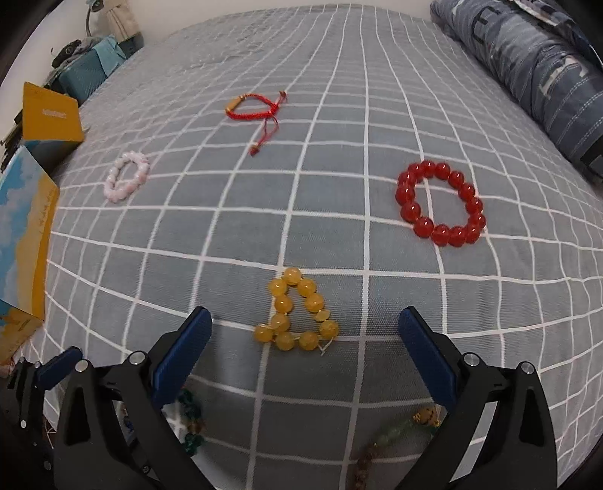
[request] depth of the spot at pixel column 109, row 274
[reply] About 0.131 metres from the camera.
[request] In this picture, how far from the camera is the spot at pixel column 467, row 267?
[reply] Roughly 0.126 metres from the viewpoint.
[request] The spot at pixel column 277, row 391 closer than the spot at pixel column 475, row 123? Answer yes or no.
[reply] Yes
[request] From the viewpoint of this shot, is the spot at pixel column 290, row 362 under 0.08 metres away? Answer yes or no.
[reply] No
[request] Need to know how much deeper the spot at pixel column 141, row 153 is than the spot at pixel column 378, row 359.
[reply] 0.096 metres more distance.
